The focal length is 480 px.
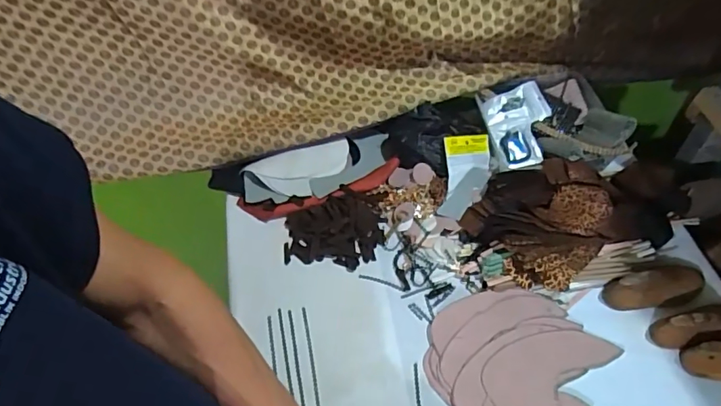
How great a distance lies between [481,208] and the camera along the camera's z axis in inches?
28.53

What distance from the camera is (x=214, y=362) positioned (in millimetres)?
400

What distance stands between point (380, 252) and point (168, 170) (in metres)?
0.38

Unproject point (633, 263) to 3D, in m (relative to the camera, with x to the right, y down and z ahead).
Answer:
(0.380, 0.084, 0.672)

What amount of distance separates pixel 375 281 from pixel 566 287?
0.867 feet

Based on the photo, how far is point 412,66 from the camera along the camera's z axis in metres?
0.89

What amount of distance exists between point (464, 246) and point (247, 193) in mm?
360

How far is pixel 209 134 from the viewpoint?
2.745 feet

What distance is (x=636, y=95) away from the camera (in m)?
0.98

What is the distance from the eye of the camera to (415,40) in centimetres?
81.4

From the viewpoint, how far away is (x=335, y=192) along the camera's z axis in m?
0.78

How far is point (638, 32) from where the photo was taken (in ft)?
2.81

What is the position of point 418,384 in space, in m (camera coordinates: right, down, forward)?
(0.075, 0.234, 0.623)

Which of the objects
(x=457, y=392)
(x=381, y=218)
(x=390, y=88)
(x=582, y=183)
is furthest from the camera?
(x=390, y=88)

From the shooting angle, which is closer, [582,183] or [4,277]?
[4,277]

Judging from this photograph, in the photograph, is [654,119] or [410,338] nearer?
[410,338]

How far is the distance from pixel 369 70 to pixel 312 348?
1.645ft

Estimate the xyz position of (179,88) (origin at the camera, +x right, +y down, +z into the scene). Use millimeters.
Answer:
(-314, -197, 836)

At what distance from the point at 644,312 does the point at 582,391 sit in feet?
0.50

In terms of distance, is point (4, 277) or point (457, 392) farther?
point (457, 392)

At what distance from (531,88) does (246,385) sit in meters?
0.66

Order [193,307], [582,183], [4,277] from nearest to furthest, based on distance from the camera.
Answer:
[4,277] < [193,307] < [582,183]

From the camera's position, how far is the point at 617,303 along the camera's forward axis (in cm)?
66.9
